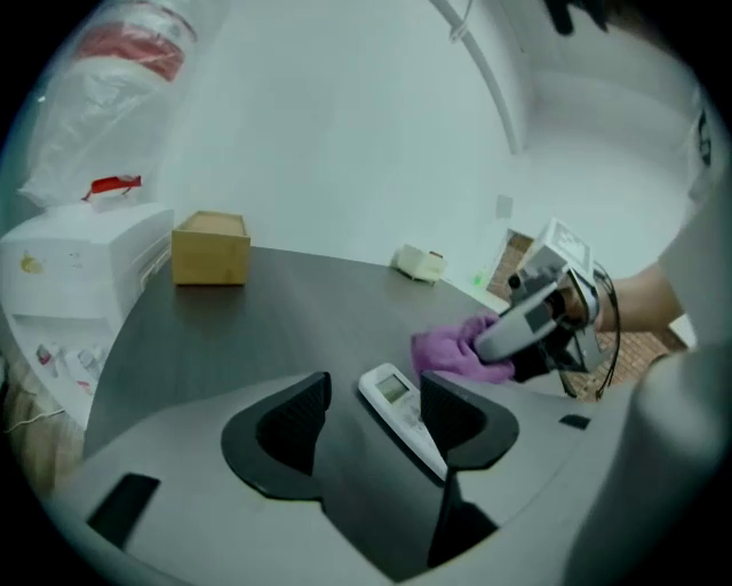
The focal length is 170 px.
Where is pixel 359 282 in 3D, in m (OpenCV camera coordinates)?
(-0.026, -0.023, 0.474)

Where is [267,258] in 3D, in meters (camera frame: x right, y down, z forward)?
(-0.258, -0.082, 0.396)

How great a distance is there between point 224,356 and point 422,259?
68.6 centimetres

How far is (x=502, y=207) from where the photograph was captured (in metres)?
1.32

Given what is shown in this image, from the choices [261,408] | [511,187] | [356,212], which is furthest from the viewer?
[511,187]

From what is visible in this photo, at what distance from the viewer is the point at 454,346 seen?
13.4cm

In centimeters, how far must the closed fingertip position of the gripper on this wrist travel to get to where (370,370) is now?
10.1

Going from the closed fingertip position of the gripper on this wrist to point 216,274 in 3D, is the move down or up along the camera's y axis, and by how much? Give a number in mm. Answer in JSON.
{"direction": "up", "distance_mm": 79}

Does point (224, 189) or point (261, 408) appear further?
point (224, 189)

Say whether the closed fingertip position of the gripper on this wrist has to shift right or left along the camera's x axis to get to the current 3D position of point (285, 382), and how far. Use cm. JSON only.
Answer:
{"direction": "left", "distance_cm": 5.7}

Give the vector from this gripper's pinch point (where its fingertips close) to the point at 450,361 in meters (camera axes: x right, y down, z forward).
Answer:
(0.057, 0.004, 0.016)

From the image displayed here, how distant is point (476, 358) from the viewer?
0.396 ft

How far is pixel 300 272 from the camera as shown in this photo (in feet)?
1.27

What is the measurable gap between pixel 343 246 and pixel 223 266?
44.3 cm

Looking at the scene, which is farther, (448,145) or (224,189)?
(448,145)

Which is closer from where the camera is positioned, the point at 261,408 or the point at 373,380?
the point at 261,408

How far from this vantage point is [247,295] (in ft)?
0.78

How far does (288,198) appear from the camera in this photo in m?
0.43

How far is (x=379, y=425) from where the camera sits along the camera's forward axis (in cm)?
13.8

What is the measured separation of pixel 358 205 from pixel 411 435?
2.070 ft

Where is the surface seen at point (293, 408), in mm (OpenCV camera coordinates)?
(-39, 60, 74)

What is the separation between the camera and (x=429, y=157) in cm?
64.0

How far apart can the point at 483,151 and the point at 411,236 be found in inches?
34.27

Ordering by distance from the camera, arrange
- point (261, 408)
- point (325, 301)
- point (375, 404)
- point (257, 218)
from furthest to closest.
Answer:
point (257, 218) > point (325, 301) > point (375, 404) > point (261, 408)

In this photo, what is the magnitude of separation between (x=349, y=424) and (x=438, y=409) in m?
0.09

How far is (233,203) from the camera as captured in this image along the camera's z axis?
0.35 metres

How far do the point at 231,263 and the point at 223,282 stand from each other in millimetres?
34
